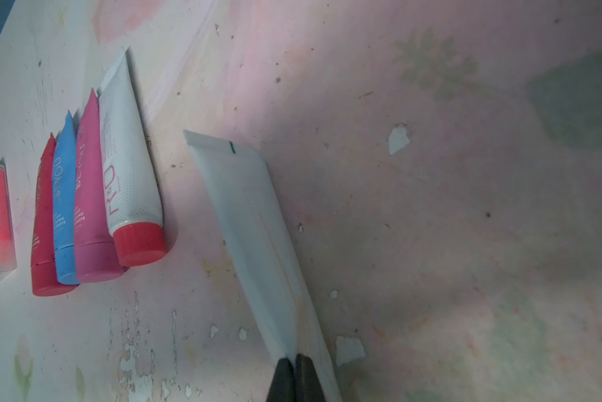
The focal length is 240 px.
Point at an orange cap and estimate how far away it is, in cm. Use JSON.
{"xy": [137, 238], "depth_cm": 14.8}
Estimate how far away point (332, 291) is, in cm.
11.7
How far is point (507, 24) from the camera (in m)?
0.09
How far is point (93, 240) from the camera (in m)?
0.17
